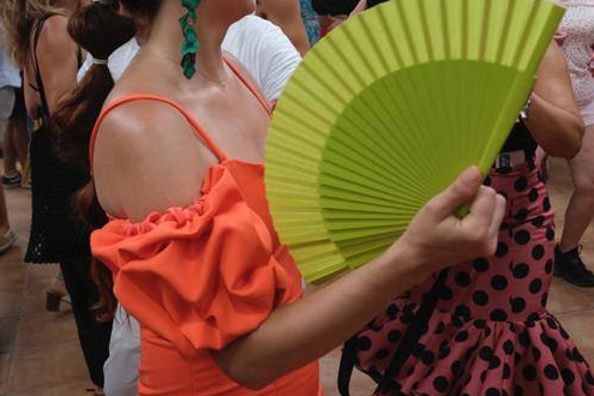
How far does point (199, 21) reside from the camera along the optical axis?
1.14 meters

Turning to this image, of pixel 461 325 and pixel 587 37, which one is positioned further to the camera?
pixel 587 37

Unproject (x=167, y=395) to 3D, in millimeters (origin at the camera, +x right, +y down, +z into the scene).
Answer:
(-191, 289, 1107)

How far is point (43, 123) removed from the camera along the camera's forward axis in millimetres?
2600

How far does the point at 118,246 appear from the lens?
37.2 inches

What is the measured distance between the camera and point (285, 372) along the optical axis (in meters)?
0.94

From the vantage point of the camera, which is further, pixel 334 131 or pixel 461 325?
pixel 461 325

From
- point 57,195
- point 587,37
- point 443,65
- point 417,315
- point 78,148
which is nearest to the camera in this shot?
point 443,65

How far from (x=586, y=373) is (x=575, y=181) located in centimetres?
169

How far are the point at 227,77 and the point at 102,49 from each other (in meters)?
0.27

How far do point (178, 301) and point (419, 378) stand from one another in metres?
1.28

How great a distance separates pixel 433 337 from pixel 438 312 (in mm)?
70

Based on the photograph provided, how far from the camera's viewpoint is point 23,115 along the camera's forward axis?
5.74 metres

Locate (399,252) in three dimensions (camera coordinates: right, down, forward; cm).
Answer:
(11, 6, 82)

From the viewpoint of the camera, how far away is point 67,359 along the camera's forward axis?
129 inches

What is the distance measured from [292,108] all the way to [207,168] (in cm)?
21

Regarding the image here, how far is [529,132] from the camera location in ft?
6.58

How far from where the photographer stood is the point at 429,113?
0.79 metres

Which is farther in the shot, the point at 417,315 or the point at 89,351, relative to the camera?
the point at 89,351

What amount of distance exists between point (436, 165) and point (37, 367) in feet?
9.22

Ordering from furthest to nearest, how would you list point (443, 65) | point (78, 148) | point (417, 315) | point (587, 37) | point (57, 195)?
point (587, 37) → point (57, 195) → point (417, 315) → point (78, 148) → point (443, 65)

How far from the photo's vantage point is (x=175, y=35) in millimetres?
1126

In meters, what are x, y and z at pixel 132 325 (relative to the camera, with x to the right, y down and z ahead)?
(-0.42, 0.32, 1.89)
